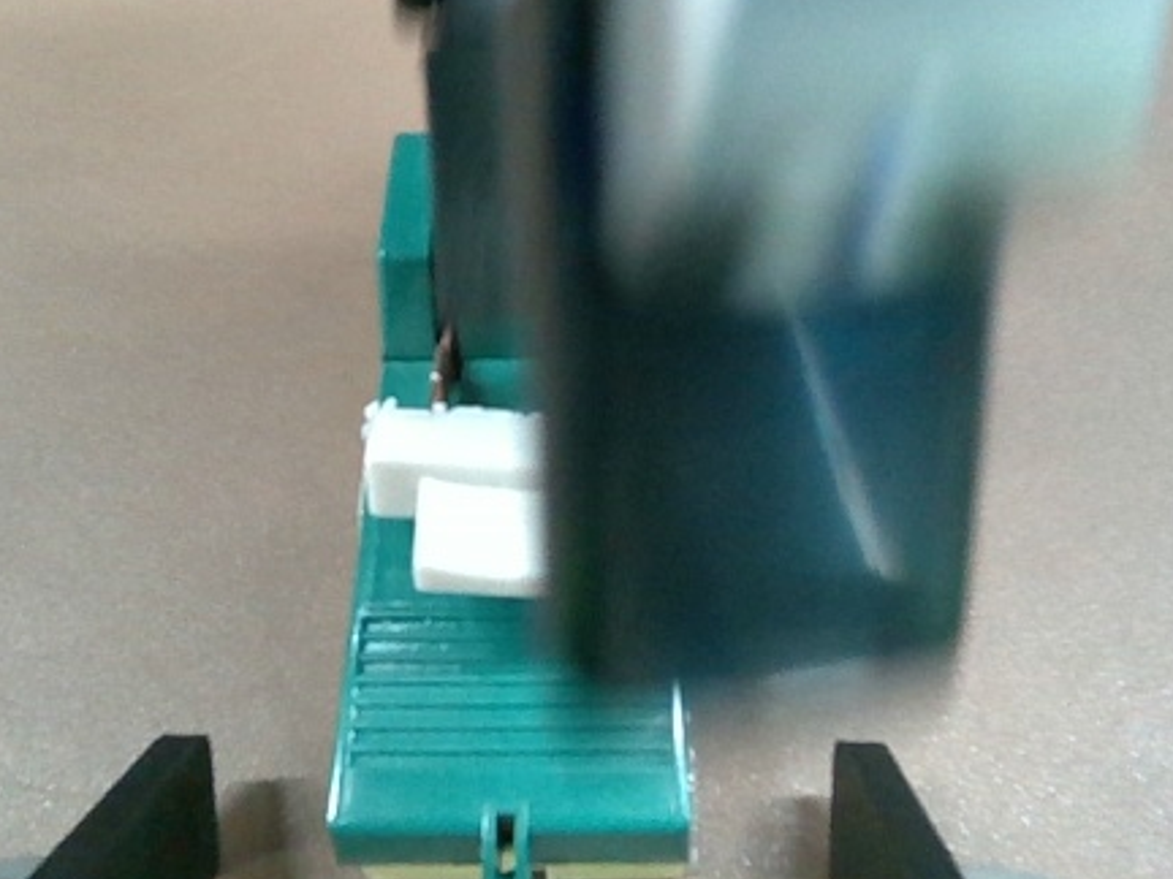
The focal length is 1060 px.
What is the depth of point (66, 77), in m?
0.25
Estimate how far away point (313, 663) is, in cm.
16.4
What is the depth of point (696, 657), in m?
0.10
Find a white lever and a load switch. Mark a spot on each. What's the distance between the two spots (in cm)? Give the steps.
White lever: at (457, 503), depth: about 12.9 cm
Load switch: at (511, 682), depth: about 13.0 cm
Gap across the image: about 2.3 cm
Depth gap = 13.0 - 12.9 = 0.1 cm
Straight-line distance = sqrt(gap across the image^2 + depth gap^2) = sqrt(2.3^2 + 0.1^2) = 2.3 cm
